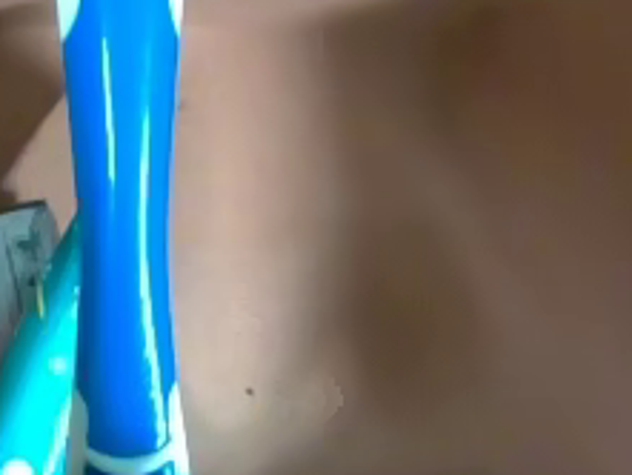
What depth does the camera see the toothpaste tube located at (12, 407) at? 7.0 in
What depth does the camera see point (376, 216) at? 11.0 in
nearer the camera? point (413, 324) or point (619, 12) Point (619, 12)
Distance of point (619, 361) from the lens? 9.6 in
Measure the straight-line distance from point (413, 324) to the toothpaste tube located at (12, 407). 5.4 in
